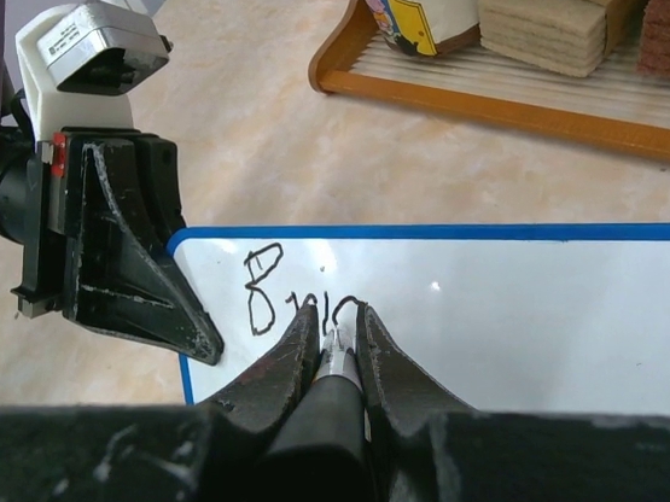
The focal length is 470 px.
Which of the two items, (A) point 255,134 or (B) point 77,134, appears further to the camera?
(A) point 255,134

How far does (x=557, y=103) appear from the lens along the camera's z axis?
364 mm

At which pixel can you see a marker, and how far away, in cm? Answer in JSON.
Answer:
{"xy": [336, 374], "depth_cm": 10.1}

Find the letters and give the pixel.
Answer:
(295, 302)

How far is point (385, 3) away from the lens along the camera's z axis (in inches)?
15.66

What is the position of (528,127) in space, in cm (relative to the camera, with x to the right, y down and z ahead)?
(14.6, -9.4, 35.2)

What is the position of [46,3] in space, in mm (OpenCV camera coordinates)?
(-412, -354, 685)

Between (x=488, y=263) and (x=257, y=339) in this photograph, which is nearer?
(x=488, y=263)

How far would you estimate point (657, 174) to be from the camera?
0.313 meters

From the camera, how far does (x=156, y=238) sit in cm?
25.0

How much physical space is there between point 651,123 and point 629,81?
4.3 cm

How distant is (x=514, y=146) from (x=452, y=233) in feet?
0.739

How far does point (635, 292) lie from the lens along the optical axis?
0.156m

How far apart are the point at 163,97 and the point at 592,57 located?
19.99 inches

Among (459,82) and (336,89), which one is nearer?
(459,82)

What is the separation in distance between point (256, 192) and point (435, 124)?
0.593 feet

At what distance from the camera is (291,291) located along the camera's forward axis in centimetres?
22.2

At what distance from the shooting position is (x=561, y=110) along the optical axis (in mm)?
347

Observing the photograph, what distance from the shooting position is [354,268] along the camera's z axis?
0.205 meters
